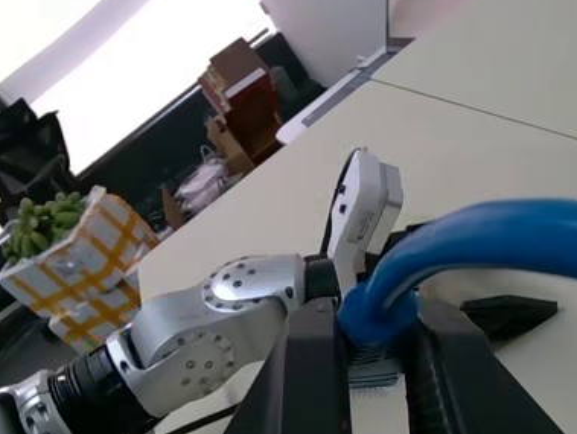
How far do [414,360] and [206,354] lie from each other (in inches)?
10.49

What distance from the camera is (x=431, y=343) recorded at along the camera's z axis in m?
0.077

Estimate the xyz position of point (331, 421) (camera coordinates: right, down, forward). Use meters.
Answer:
(0.005, 0.022, 0.064)

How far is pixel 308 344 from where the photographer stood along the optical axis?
0.076m

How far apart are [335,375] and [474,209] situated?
0.026 m

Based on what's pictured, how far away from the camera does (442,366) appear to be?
0.072 meters

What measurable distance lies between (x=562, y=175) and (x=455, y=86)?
241mm

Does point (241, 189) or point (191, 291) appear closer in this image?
point (191, 291)

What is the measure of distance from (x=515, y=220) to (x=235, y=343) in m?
0.297

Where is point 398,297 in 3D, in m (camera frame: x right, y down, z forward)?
(0.014, 0.010, 0.074)

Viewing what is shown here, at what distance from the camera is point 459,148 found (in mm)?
517

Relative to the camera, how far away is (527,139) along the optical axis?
0.466 metres

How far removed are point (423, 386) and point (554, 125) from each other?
1.429 feet

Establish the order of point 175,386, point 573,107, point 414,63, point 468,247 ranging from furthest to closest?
point 414,63, point 573,107, point 175,386, point 468,247

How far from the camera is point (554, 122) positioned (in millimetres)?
462

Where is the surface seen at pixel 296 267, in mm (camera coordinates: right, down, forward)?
(5, 30, 351)

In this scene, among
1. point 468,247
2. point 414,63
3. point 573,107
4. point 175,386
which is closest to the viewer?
point 468,247

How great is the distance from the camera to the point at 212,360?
1.102ft

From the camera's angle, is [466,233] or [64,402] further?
[64,402]

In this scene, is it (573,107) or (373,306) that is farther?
(573,107)

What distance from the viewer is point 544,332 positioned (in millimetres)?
318

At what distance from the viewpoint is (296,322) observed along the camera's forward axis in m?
0.085

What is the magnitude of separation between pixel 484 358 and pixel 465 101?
545 mm
